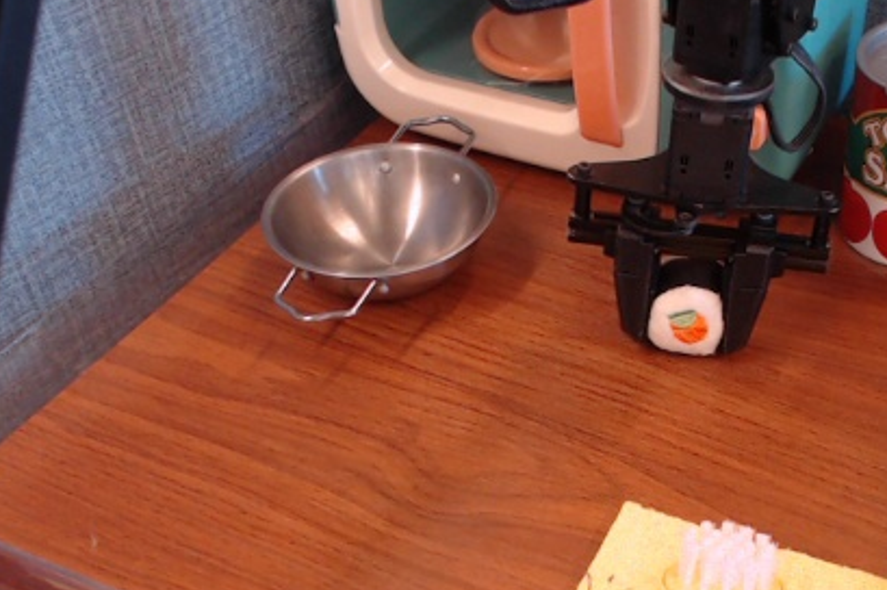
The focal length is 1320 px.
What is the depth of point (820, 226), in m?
0.49
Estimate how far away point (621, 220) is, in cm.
49.8
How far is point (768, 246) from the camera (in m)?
0.49
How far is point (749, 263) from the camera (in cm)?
49.5
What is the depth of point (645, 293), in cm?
51.2
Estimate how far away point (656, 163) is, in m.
0.50
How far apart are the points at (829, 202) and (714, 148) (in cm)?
5.1
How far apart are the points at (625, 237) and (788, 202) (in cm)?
6.2
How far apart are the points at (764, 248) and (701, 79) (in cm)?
6.8
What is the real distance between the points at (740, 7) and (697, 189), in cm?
7.0
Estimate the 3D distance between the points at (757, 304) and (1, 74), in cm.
36.1
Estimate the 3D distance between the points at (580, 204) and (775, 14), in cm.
10.7
